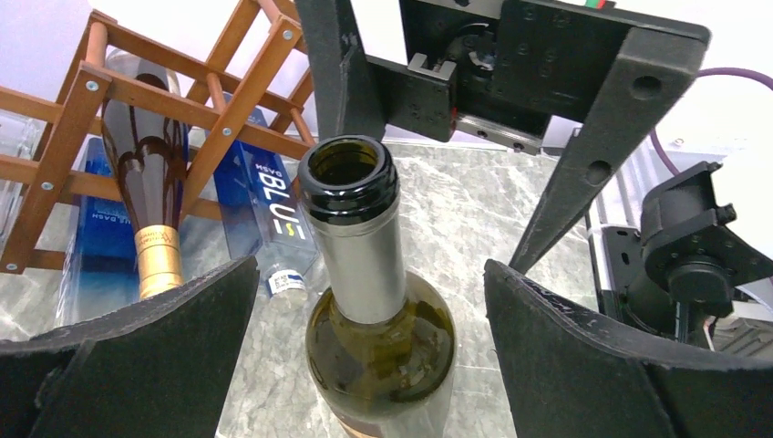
To approach the wine rack at (92,84), should a gripper at the image's centre head left or right in the picture?
A) left
B) right
A) left
Want the wine rack at (92,84) farther from the image centre? Push it from which side, right or left?
A) right
B) left
A) right
